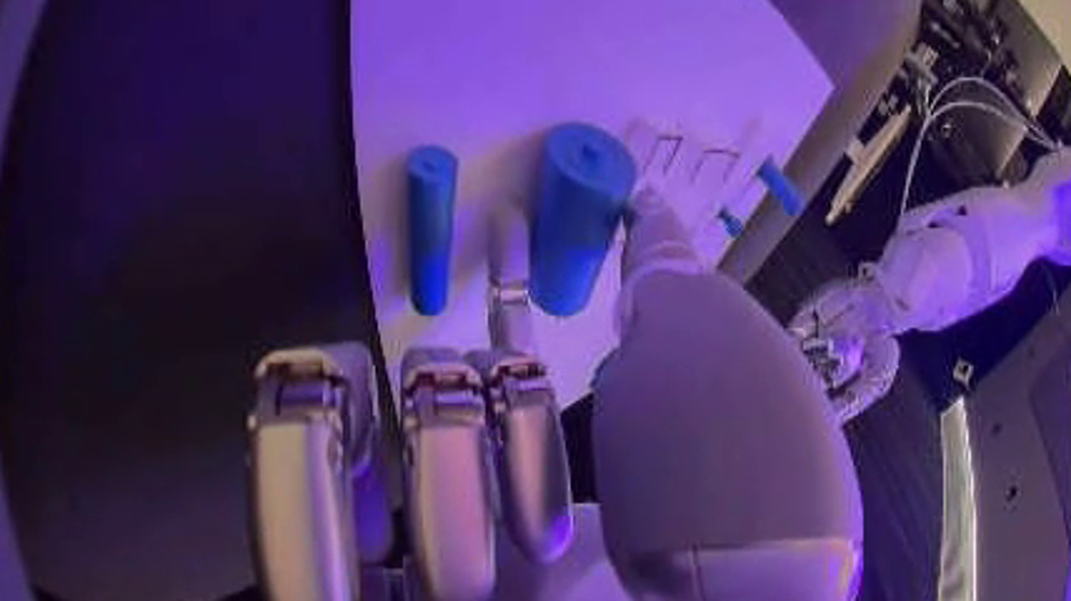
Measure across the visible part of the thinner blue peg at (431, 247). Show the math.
True size ≈ 4.6 cm
Edges: (431, 146), (431, 314)
Apparent size = 314 − 146 = 168 px
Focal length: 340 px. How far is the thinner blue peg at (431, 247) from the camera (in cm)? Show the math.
Depth = focal length × true size / apparent size = 340 × 4.6 / 168 = 9.3 cm
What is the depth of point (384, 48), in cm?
6.3
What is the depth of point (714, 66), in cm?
14.1
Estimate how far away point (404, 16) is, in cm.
6.1
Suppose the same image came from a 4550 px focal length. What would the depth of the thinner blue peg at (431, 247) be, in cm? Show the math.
Depth = focal length × true size / apparent size = 4550 × 4.6 / 168 = 124.6 cm
